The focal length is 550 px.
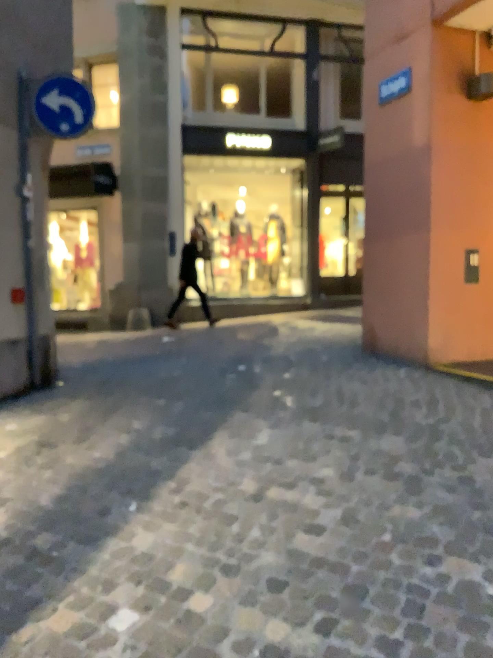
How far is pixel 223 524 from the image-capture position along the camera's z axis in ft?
7.91

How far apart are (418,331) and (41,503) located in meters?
3.39

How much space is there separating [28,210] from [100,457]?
248 centimetres

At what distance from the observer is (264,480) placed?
9.22 feet

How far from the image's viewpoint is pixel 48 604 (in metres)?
1.96

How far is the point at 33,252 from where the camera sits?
15.6 ft

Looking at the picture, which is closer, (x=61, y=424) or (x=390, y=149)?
(x=61, y=424)

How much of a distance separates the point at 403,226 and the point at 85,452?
10.8 feet

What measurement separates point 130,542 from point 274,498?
69 cm

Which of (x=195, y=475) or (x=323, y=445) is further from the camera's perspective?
(x=323, y=445)

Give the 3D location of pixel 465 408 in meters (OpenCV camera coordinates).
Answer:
(1.46, 0.58, 3.67)

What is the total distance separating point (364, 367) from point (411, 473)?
2.05 metres

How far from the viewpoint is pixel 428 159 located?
4.66m

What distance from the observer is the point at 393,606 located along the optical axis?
6.00ft

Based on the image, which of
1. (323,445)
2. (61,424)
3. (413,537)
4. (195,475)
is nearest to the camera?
(413,537)

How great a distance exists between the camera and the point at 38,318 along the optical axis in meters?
4.82

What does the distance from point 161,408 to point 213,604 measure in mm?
2244

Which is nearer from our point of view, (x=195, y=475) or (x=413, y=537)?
(x=413, y=537)

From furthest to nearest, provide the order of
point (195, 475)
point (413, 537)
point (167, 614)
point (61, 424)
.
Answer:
point (61, 424) > point (195, 475) > point (413, 537) > point (167, 614)

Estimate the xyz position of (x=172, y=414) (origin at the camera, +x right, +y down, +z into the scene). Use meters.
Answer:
(-0.52, 0.66, 3.94)

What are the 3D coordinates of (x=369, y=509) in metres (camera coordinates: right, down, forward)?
(0.55, 0.83, 2.45)

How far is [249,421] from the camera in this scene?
12.1 ft

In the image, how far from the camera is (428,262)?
4766 mm
